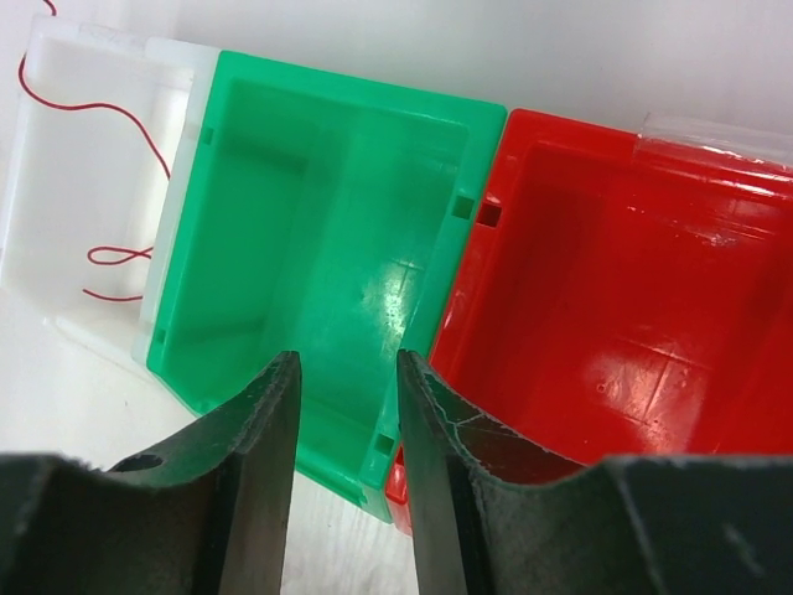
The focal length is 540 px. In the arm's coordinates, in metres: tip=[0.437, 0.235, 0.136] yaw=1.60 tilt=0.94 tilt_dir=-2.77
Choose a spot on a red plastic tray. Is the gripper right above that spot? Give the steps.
Red plastic tray: at (662, 319)
Spot straight below the gripper: (454, 329)
Gap right in the picture: about 0.089 m
Gap up in the picture: about 0.007 m
Picture right, in the arm's axes = (cos(yaw), sin(yaw)) = (cos(1.60), sin(1.60)) = (-0.029, 1.000)
Picture up, in the arm's axes = (-sin(yaw), cos(yaw)) = (-1.000, -0.029)
Move = gap right * picture right + gap up * picture up = 0.089 * (-0.029, 1.000) + 0.007 * (-1.000, -0.029) = (-0.010, 0.089) m
Goal = tip + move = (0.437, 0.235) + (-0.010, 0.089) = (0.427, 0.324) m
Distance to move = sqrt((-0.010)^2 + 0.089^2) = 0.090 m
Lined up (within 0.02 m)? 0.090 >= 0.02, so no
